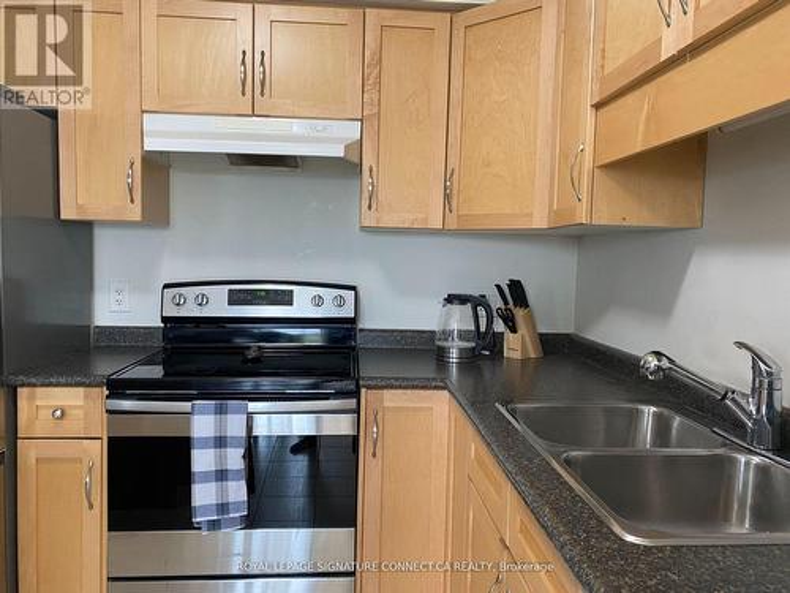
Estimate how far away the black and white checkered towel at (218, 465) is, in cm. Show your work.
Edges: (219, 401), (218, 530)
Physical span: about 38.3 cm
Span in the image = sqrt((219 - 218)^2 + (530 - 401)^2) = 129 px
Focal length: about 560 px
Distance = focal length * physical span / span in the image = 560 * 38.3 / 129 = 166.3 cm
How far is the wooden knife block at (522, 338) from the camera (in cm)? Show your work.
Edges: (522, 308), (522, 360)
Physical span: about 20.4 cm
Span in the image = 360 - 308 = 52 px
Distance = focal length * physical span / span in the image = 560 * 20.4 / 52 = 219.7 cm
